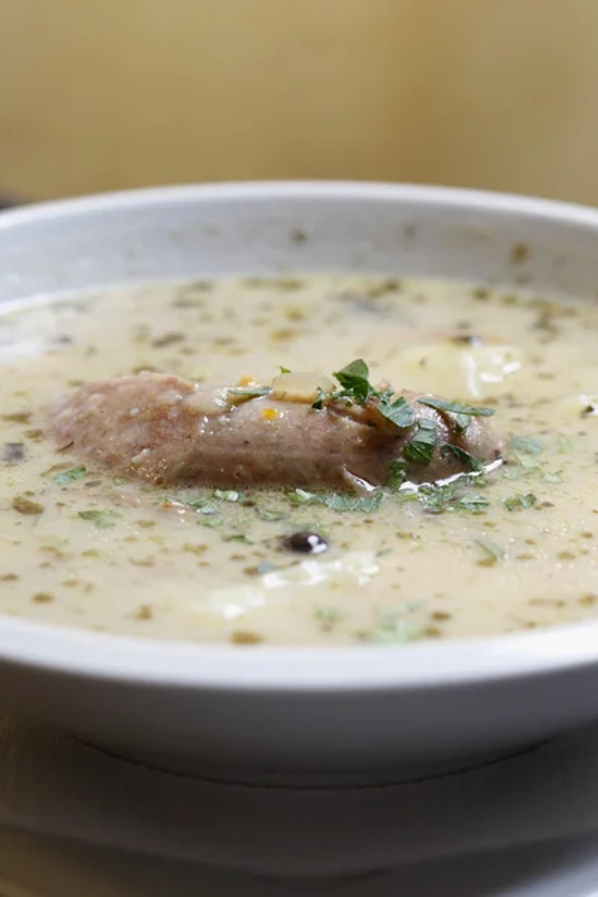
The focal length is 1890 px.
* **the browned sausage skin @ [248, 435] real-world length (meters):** 0.095
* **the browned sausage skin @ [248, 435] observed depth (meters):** 0.396
